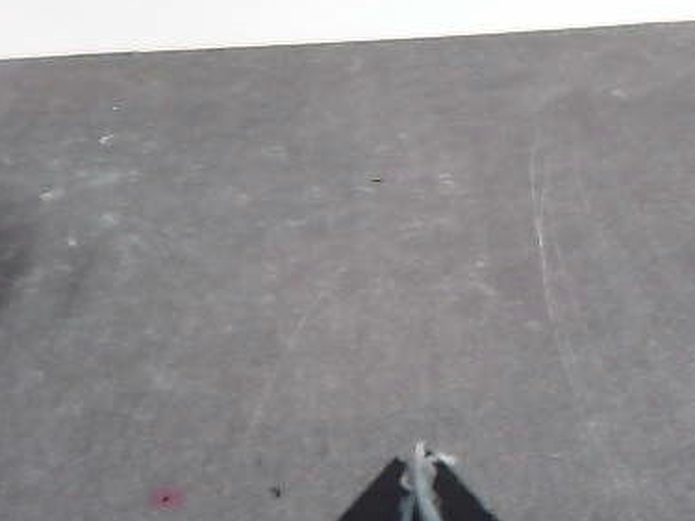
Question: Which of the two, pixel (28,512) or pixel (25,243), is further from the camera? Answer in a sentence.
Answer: Pixel (25,243) is the farther one.

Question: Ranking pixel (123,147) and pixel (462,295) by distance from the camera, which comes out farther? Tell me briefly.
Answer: Farther: pixel (123,147)

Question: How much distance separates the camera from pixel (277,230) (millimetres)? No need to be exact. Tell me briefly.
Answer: Close to 450 mm.

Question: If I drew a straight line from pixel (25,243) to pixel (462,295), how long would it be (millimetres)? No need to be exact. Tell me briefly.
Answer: Looks like 230 mm.

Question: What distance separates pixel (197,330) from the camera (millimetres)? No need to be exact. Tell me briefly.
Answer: Looks like 373 mm.

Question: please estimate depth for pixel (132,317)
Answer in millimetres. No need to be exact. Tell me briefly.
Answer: 385 mm from the camera.

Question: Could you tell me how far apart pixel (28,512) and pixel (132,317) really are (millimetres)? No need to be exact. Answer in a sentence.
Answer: It comes to 116 mm.

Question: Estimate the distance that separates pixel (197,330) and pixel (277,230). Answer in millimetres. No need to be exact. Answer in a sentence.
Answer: That's roughly 94 mm.

